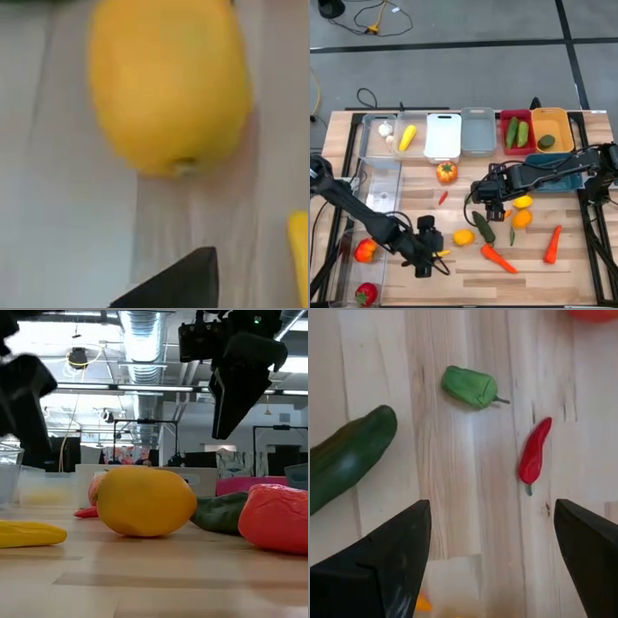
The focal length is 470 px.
The Euclidean distance from point x=117, y=86 to the lemon at pixel x=169, y=68 measures 0.016 metres.
Point x=127, y=125 has a depth from the camera of 0.144 metres.
Point x=100, y=141 and point x=117, y=86 differ in depth, and the closer of them is point x=117, y=86.
The range from the camera to the lemon at pixel x=169, y=68 is 0.140 metres.
